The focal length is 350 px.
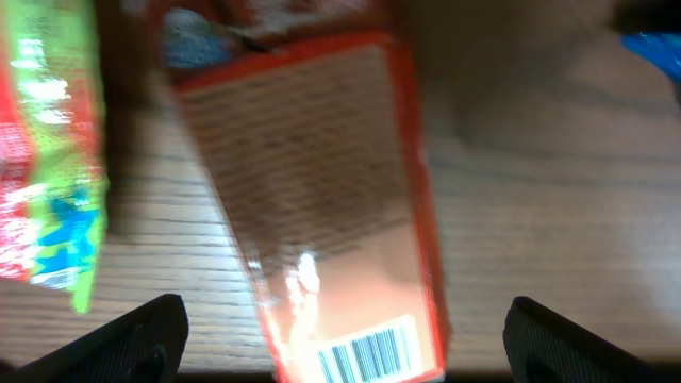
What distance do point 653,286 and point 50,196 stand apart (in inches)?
10.00

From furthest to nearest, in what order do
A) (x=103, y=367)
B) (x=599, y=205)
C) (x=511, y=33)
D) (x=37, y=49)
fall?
(x=599, y=205) → (x=511, y=33) → (x=37, y=49) → (x=103, y=367)

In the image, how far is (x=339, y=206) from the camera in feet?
0.316

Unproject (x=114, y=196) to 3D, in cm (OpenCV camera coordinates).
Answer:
(-9.4, 0.2, 14.0)

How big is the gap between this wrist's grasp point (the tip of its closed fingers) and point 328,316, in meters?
0.016

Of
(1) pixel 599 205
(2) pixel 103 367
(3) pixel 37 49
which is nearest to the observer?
(2) pixel 103 367

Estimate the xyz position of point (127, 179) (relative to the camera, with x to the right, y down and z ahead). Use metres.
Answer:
(-0.087, -0.005, 0.138)

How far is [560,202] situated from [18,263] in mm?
207

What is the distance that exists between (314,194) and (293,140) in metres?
0.015

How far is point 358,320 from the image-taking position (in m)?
0.111

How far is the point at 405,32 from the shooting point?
12.2 cm

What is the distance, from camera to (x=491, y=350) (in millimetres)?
177

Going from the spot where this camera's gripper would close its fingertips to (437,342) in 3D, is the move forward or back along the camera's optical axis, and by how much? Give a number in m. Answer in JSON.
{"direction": "forward", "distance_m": 0.024}

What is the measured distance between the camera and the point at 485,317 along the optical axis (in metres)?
0.170

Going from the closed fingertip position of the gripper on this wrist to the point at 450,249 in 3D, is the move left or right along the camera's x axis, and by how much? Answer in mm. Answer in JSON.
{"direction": "right", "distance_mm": 49}

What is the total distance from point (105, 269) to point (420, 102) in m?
0.153

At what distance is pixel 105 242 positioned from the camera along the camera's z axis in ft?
0.484

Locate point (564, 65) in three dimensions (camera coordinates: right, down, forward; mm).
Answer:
(83, -47, 128)

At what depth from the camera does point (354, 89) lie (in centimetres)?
8.7

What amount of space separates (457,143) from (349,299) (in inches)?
2.93

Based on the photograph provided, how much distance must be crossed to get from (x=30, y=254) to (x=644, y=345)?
27.7cm

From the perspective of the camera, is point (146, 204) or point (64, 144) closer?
point (64, 144)

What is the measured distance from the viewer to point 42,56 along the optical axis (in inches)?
3.50

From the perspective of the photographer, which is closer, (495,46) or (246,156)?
(246,156)

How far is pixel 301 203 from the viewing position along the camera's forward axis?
0.095 metres

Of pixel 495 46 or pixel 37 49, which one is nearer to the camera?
pixel 37 49

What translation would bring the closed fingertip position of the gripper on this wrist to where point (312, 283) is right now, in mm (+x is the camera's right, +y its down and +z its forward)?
(-9, -6, 9)
